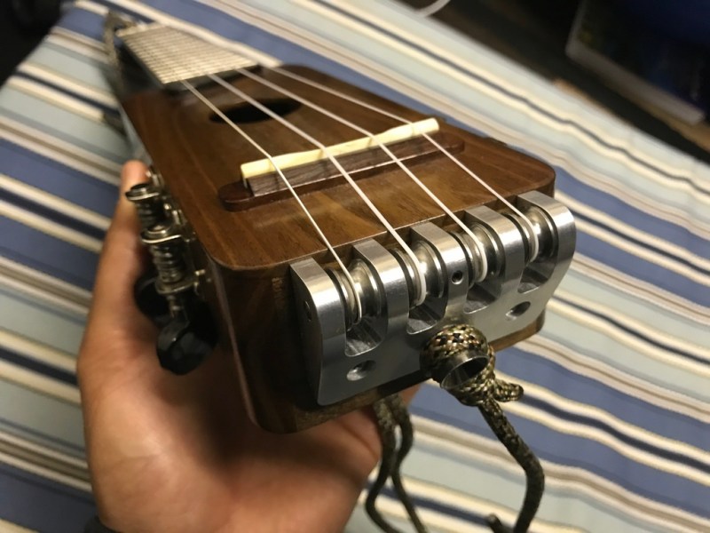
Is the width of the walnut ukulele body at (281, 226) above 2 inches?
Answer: Yes
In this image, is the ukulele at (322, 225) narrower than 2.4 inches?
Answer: No
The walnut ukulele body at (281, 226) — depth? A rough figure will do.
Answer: ~8 inches
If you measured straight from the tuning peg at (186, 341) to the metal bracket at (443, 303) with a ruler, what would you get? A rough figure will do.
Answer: ~3 inches
